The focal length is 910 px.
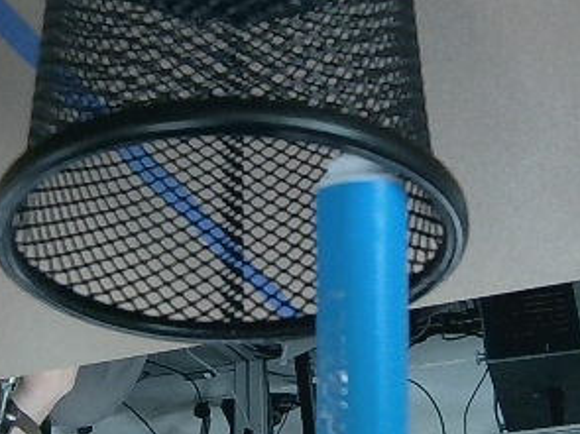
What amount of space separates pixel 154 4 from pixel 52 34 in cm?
2.4

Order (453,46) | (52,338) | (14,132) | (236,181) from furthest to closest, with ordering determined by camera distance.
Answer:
(52,338), (14,132), (453,46), (236,181)

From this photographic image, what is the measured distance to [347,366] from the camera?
13.1 cm

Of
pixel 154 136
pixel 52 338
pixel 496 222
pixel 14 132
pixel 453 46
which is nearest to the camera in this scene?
pixel 154 136

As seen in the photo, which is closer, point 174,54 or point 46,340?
point 174,54

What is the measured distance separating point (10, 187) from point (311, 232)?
85mm

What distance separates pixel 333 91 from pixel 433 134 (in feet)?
0.511

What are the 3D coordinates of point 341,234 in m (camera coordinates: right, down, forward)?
(0.007, 0.003, 0.133)

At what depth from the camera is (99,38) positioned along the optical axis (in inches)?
6.67

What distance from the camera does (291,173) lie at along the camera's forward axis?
224 mm

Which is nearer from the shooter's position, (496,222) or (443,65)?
(443,65)

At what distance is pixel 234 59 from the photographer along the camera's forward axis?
16.2 centimetres

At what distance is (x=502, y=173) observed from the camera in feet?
1.110

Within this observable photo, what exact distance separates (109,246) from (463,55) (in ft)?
0.424

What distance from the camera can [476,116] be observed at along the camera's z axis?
30.7cm

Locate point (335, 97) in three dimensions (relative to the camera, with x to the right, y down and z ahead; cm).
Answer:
(0.8, -2.2, 16.5)

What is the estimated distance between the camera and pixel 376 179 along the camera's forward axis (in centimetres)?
13.4

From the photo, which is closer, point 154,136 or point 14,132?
point 154,136

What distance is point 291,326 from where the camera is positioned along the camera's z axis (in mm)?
224

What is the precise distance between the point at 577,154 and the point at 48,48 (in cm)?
21.3

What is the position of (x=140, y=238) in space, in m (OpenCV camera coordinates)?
(-0.035, 0.005, 0.215)

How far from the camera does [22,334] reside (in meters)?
0.458
